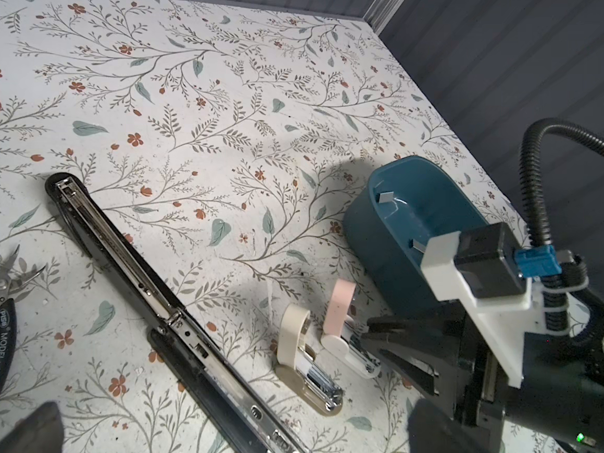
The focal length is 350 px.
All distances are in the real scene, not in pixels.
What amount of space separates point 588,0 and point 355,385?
66.5 centimetres

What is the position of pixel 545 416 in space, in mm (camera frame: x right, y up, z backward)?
(147, -110, -254)

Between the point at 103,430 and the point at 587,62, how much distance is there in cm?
80.5

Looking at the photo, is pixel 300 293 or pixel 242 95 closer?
pixel 300 293

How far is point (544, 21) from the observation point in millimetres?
669

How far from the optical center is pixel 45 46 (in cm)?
32.7

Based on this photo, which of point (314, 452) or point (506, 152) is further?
point (506, 152)

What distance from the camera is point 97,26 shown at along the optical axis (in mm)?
379

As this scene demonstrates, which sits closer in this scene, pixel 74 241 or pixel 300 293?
pixel 74 241

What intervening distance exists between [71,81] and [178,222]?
18.5 centimetres

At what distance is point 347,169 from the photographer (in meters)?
0.50

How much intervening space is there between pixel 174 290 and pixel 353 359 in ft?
0.57

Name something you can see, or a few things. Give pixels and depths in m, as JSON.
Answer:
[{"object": "long black stapler", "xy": [167, 335], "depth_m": 0.244}, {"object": "tray", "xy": [378, 237], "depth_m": 0.383}, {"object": "black-handled pliers", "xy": [1, 345], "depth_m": 0.193}]

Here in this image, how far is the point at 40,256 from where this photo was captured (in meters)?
0.24

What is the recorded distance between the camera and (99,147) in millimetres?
308

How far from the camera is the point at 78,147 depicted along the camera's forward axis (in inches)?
11.67

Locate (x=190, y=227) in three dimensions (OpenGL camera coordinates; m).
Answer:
(-0.109, -0.001, -0.323)

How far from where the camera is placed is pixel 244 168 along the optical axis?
0.40 m
